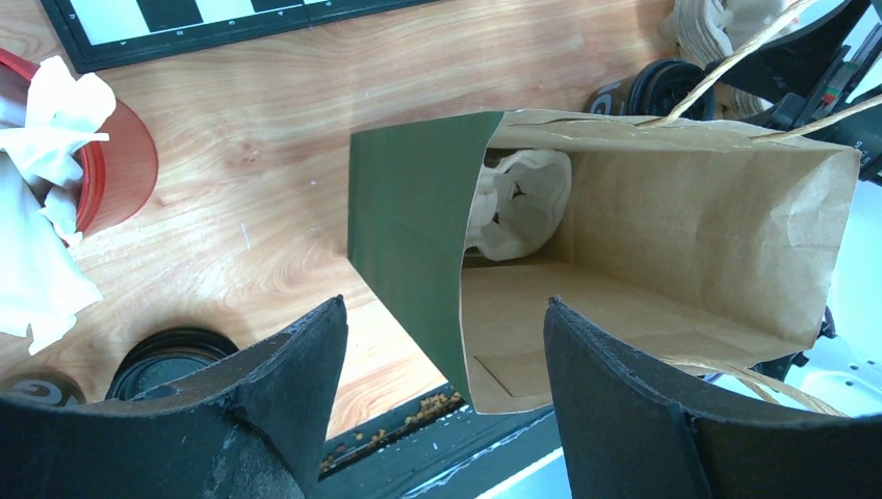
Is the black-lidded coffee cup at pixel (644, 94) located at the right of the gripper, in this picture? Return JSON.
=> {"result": true}
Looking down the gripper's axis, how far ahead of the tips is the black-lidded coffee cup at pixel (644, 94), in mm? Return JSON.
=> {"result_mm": 320}
